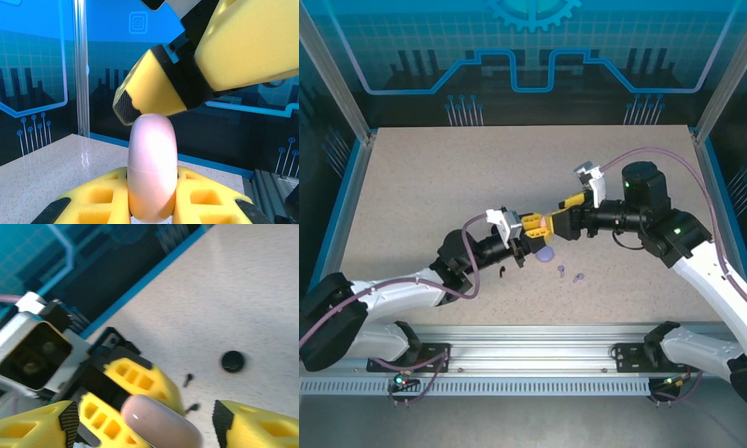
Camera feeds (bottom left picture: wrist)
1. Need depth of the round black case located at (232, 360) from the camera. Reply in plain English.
From where the picture was taken, the round black case located at (232, 360) is about 398 mm away.
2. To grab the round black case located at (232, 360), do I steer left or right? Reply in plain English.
From the hand's current position, the round black case located at (232, 360) is to the right.
